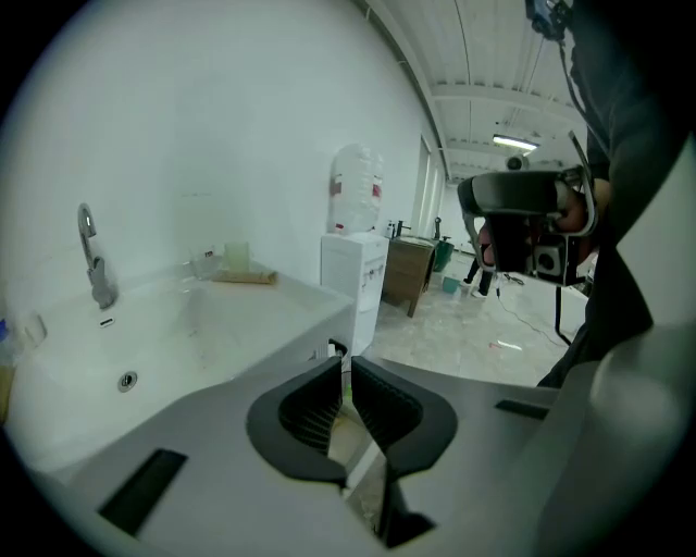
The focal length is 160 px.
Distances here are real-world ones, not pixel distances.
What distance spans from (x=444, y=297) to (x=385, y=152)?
194.5 centimetres

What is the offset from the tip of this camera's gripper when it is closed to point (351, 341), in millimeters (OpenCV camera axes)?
(9, 340, 864)

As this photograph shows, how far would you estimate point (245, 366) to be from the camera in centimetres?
17.0

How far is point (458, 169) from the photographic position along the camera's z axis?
3707mm

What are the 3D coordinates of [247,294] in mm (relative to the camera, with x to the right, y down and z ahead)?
(-260, 43, 379)

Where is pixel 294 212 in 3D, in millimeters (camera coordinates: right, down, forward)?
(-258, -306, 721)

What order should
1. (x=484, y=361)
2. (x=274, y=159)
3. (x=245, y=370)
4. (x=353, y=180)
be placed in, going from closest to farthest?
1. (x=245, y=370)
2. (x=274, y=159)
3. (x=353, y=180)
4. (x=484, y=361)

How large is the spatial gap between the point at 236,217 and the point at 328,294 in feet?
1.574

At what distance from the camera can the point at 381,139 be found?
1.122 meters

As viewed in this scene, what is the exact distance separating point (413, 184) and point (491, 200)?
2.494m

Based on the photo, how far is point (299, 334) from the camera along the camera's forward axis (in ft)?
0.785

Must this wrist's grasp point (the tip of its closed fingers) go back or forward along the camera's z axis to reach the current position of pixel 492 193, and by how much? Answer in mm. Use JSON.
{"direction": "back", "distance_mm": 33}

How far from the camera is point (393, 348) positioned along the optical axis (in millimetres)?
1234

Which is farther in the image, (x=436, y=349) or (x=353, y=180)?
(x=436, y=349)

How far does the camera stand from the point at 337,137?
2.532 ft

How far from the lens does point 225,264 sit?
1.480 ft

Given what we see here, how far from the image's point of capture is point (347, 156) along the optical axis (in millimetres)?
733

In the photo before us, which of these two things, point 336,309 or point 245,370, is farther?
point 336,309

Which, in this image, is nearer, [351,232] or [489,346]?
[351,232]

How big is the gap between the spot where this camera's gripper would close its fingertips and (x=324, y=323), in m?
0.181

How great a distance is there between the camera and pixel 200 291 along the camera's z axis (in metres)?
0.363

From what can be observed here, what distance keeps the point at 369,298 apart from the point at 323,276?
31.0 cm

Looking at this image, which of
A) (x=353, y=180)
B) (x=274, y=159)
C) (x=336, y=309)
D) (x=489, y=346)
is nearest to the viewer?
(x=336, y=309)

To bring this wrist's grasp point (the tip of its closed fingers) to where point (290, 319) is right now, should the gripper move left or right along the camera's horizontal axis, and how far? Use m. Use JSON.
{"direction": "left", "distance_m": 0.125}

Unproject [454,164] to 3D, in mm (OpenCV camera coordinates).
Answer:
(3029, -3264, 3702)

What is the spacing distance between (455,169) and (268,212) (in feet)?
17.945

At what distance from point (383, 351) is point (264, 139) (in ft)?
4.788
